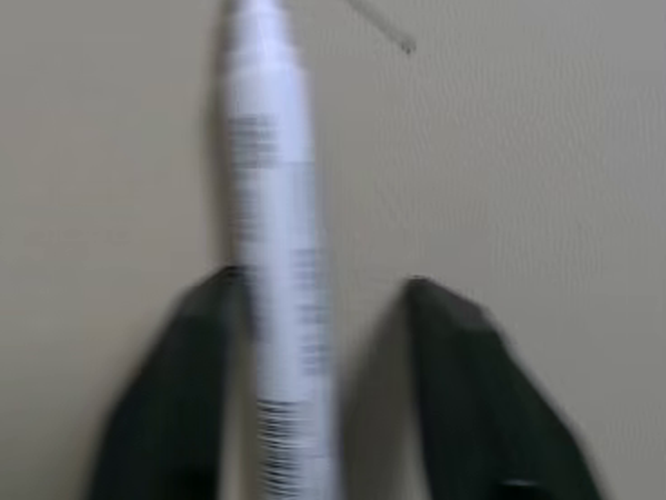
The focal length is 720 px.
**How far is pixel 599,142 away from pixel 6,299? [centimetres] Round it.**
12 centimetres

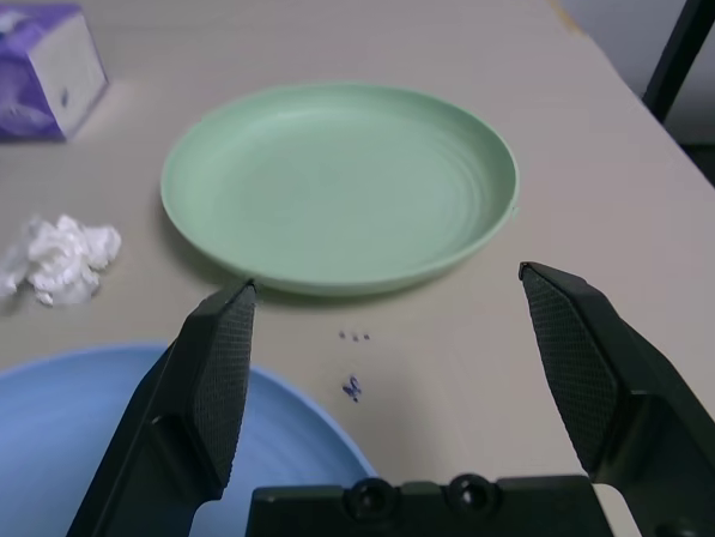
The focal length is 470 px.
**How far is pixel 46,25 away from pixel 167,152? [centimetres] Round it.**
11 centimetres

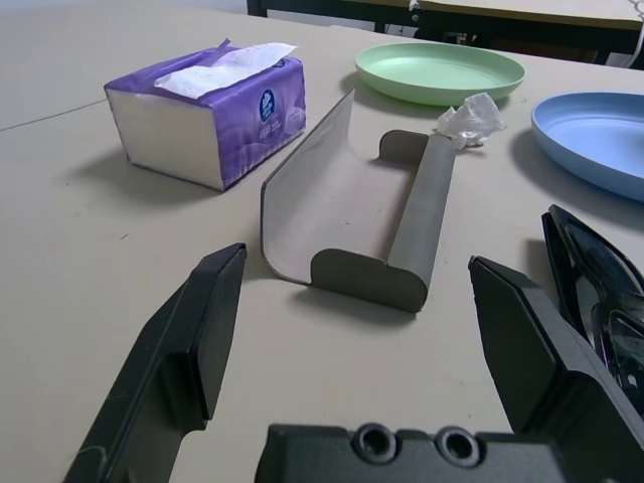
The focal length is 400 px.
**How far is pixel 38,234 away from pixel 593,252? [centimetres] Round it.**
32 centimetres

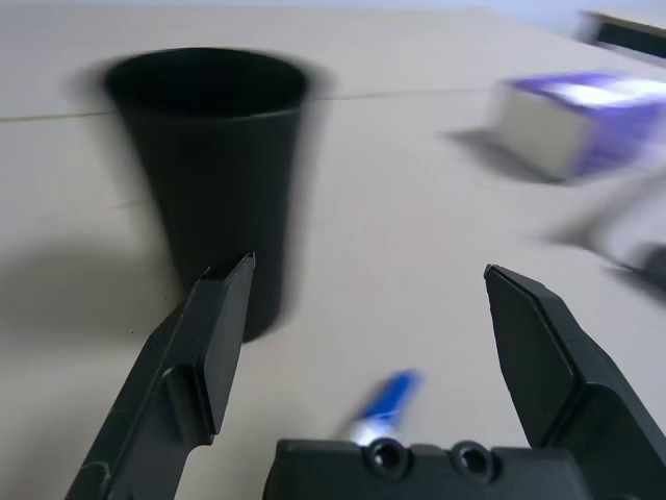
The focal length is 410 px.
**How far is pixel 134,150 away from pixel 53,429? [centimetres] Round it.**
13 centimetres

